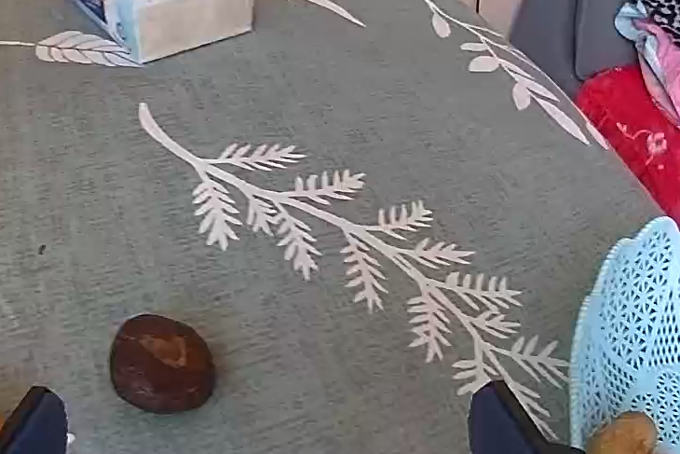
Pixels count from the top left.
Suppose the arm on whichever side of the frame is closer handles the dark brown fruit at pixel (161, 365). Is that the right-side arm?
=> no
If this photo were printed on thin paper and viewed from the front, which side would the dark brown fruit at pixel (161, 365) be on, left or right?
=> left
